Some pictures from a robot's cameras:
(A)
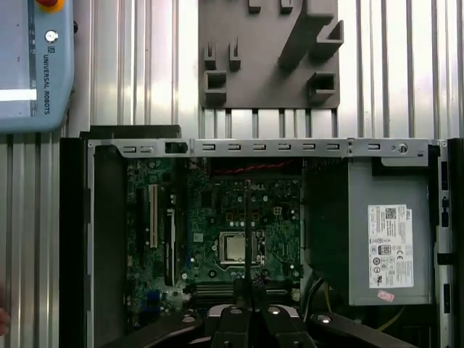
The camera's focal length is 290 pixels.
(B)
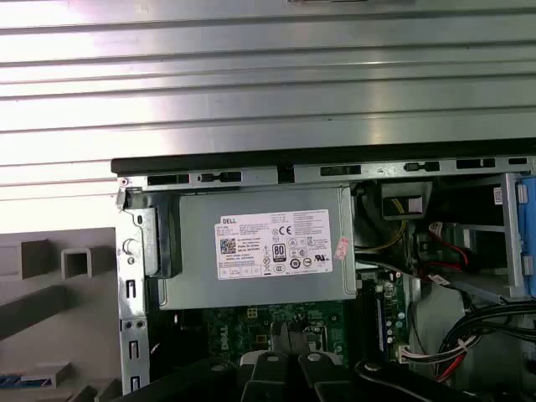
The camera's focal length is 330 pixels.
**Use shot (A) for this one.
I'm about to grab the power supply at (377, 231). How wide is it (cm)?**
roughly 14.4 centimeters

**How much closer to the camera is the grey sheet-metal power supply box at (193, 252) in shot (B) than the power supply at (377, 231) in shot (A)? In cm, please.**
4.5 centimeters

